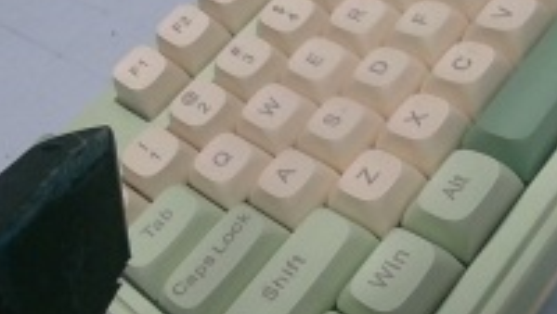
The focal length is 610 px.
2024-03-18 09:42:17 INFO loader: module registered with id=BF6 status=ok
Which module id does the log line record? The log line records the module id BF6.
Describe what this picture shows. A close-up, tilted view of a cream and green computer keyboard on a pale surface, with a dark angular object at the left edge.
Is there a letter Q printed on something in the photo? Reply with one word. Yes
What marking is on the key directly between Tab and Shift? It is marked with the words "Caps Lock".
What's the range from the camera to the keyboard seen at (382,51)? [inches] 6 in
Please report the distance between the lens and pixel (26,12). [inches] 13 in
